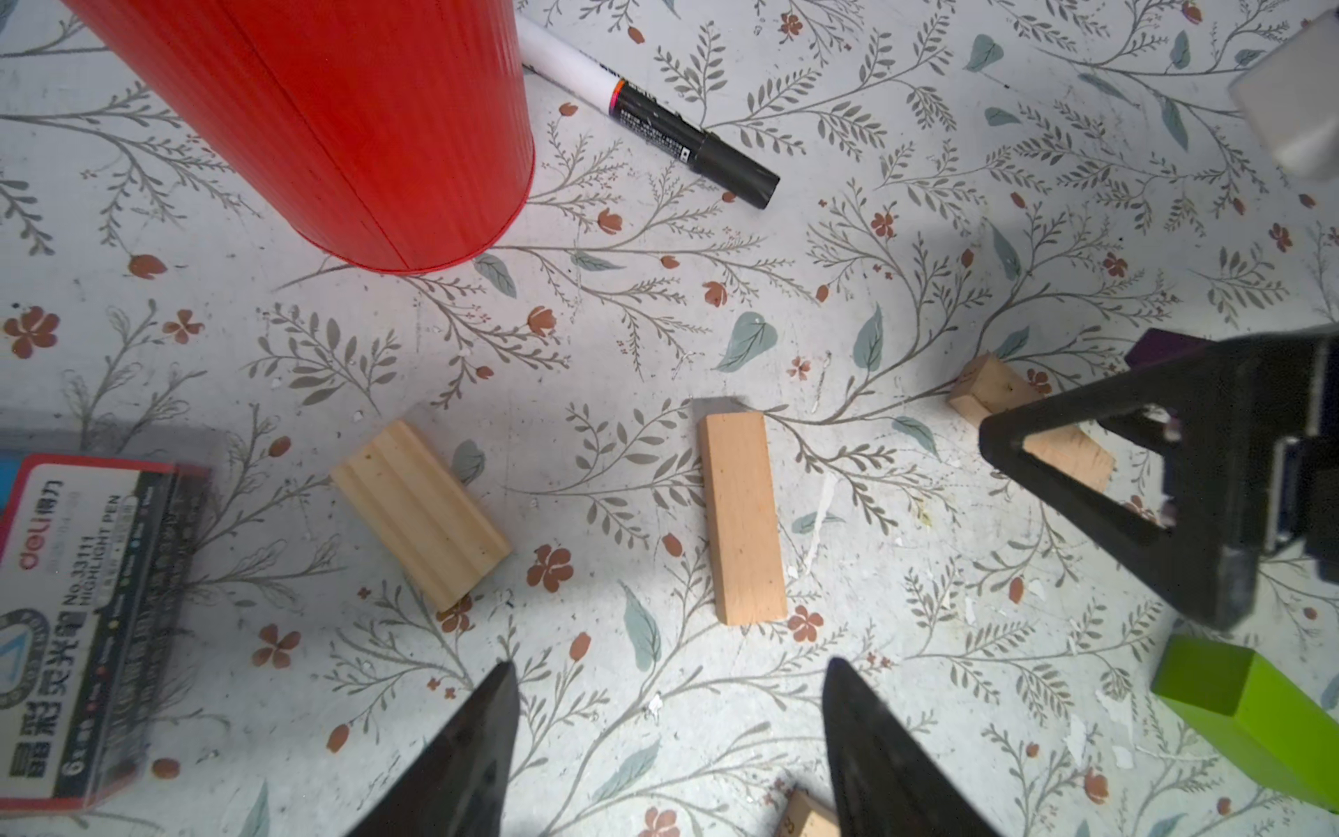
Question: Which side of the grooved block at column 420, row 511 is the inner side, facing the plain block at column 743, row 518, in the image, left or right?
Answer: Right

Question: If the plain block at column 743, row 518 and the grooved block at column 420, row 511 swapped places, which way would the grooved block at column 420, row 511 have to move across the image, right or left?
Answer: Right

